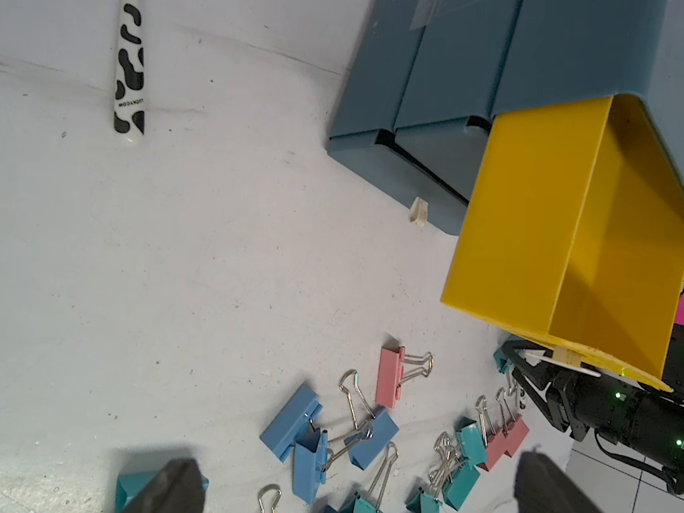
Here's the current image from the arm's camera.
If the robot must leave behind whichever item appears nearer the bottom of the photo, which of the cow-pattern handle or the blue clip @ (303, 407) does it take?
the cow-pattern handle
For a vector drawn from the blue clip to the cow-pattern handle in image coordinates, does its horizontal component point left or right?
left
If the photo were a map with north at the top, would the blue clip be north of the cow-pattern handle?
no
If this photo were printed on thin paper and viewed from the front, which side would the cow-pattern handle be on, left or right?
left
